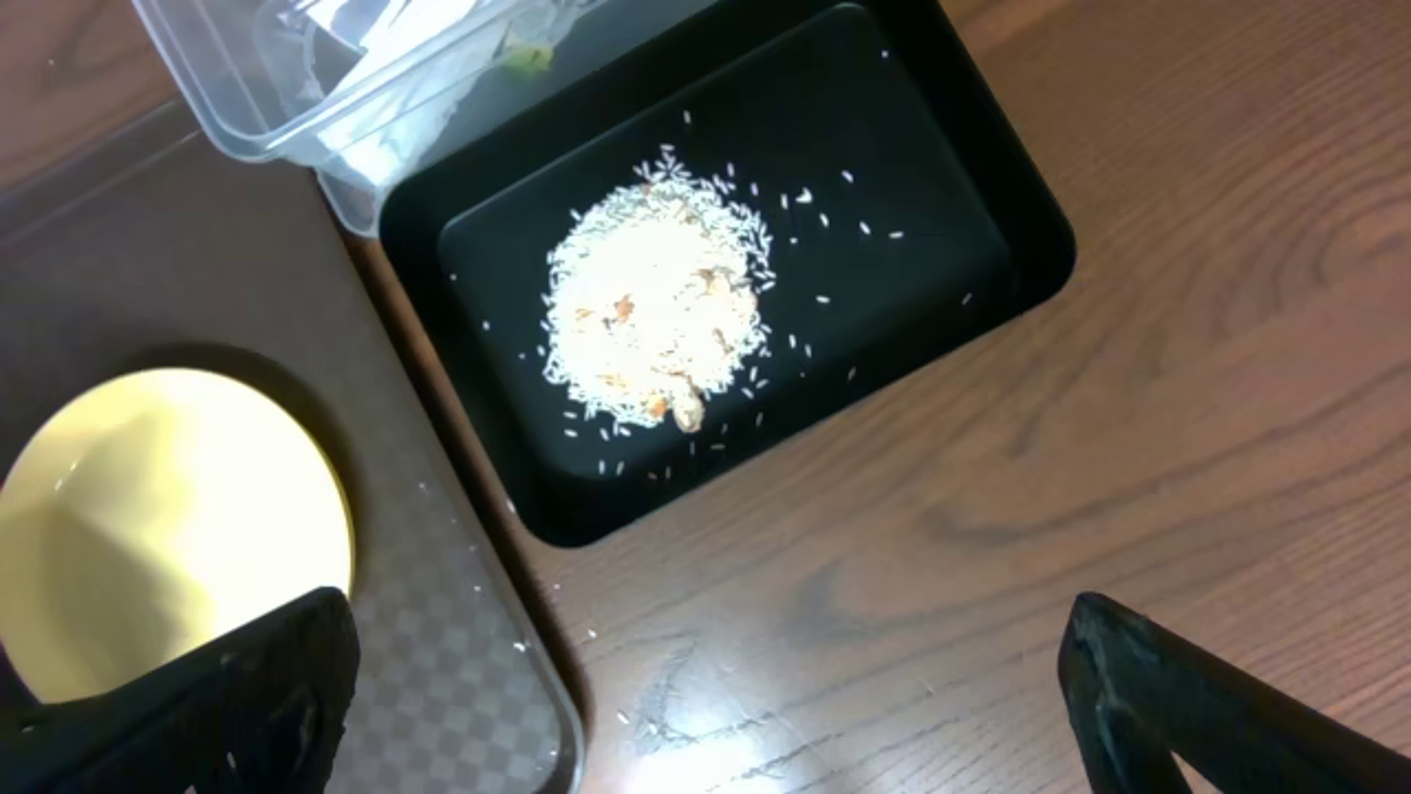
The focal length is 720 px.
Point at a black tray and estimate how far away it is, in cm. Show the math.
Location: (825, 89)
Edge pixels: (453, 381), (988, 94)
Size in pixels = √((988 − 453)² + (381 − 94)²) = 607 px
Physical size ≈ 27.8 cm
Depth = focal length × physical size / size in pixels = 720 × 27.8 / 607 = 33.0 cm
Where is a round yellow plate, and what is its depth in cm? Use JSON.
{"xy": [173, 510], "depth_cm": 36.2}
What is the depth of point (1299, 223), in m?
0.33
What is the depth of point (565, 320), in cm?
35.5
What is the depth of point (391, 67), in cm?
26.8
